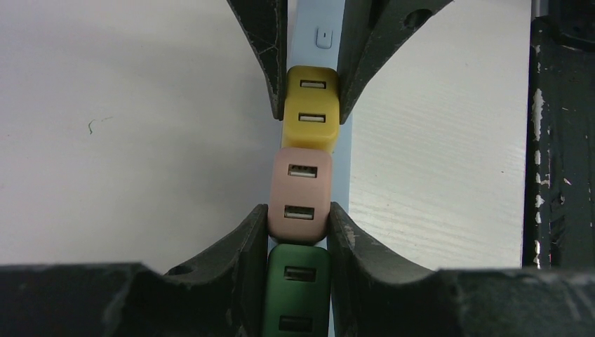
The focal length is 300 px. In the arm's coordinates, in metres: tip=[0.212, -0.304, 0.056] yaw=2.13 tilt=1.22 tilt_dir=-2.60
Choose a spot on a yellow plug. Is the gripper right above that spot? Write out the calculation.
Yellow plug: at (311, 115)
Going straight down, the gripper lands at: (298, 207)
Error right in the picture ≈ 0.006 m
Error up in the picture ≈ 0.035 m
Picture right, in the arm's axes = (cos(yaw), sin(yaw)) = (cos(2.13), sin(2.13)) = (-0.531, 0.848)
Picture up, in the arm's axes = (-sin(yaw), cos(yaw)) = (-0.848, -0.531)
Move = error right × picture right + error up × picture up = 0.006 × (-0.531, 0.848) + 0.035 × (-0.848, -0.531) = (-0.033, -0.013) m
New position = tip + move = (0.212, -0.304) + (-0.033, -0.013) = (0.179, -0.317) m
Distance to move = √((-0.033)² + (-0.013)²) = 0.035 m
Lined up (within 0.02 m)? 0.035 ≥ 0.02, so no
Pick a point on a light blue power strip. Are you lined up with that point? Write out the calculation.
Light blue power strip: at (318, 43)
Going straight down, the gripper lands at: (298, 207)
Error right in the picture ≈ 0.015 m
Error up in the picture ≈ 0.112 m
Picture right, in the arm's axes = (cos(yaw), sin(yaw)) = (cos(2.13), sin(2.13)) = (-0.531, 0.848)
Picture up, in the arm's axes = (-sin(yaw), cos(yaw)) = (-0.848, -0.531)
Move = error right × picture right + error up × picture up = 0.015 × (-0.531, 0.848) + 0.112 × (-0.848, -0.531) = (-0.103, -0.047) m
New position = tip + move = (0.212, -0.304) + (-0.103, -0.047) = (0.109, -0.351) m
Distance to move = √((-0.103)² + (-0.047)²) = 0.113 m
Lined up (within 0.02 m)? 0.113 ≥ 0.02, so no
